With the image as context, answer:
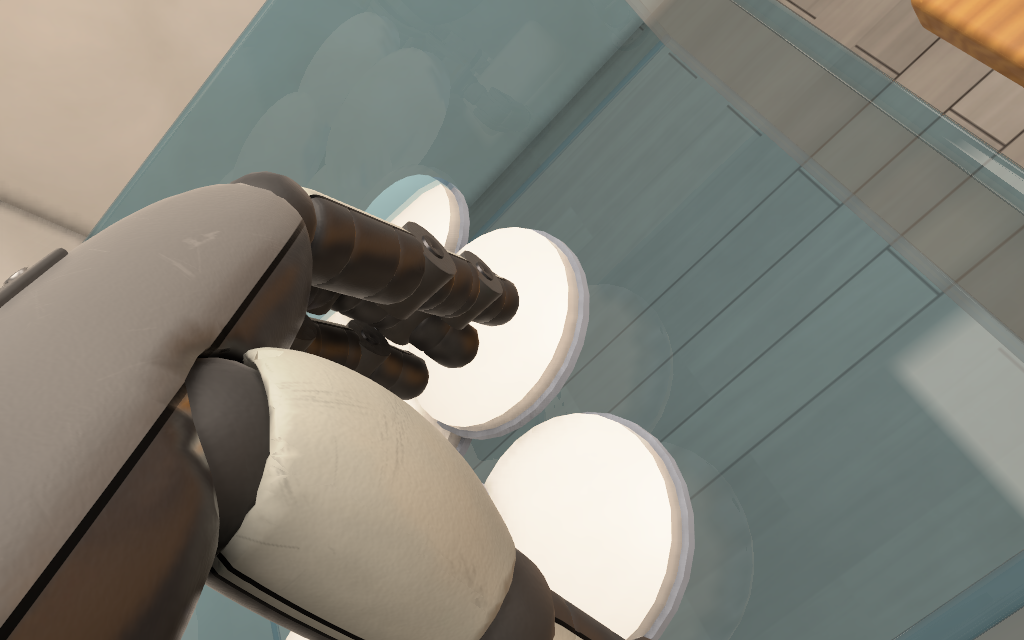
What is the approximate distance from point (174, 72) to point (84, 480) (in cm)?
171.6

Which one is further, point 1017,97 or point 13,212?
point 13,212

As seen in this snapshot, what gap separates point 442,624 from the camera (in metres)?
0.084

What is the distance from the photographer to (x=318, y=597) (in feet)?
0.255

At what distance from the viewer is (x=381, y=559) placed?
7.8cm

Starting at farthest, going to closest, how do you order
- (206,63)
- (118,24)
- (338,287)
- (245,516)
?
1. (206,63)
2. (118,24)
3. (338,287)
4. (245,516)

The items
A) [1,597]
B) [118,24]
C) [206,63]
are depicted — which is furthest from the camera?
[206,63]

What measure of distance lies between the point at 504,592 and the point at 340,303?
0.091 m

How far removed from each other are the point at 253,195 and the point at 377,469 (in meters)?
0.045

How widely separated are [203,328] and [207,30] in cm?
166.6

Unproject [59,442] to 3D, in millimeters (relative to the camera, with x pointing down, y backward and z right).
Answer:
(9, -60, -33)

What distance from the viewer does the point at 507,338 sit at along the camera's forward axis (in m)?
0.655

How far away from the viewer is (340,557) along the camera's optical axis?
7.6 cm

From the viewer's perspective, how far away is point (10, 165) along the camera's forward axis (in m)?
1.587

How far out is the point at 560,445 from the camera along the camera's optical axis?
610 millimetres

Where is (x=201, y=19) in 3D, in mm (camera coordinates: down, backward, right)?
(-562, -1538, -581)

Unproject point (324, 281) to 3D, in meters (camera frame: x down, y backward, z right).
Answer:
(-0.006, -0.129, -0.029)

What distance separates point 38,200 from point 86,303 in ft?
6.037

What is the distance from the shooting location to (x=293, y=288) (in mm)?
97

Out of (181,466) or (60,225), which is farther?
(60,225)

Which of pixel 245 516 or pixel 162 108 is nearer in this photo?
pixel 245 516

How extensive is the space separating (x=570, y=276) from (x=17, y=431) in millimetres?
606

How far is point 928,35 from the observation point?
1.409 metres
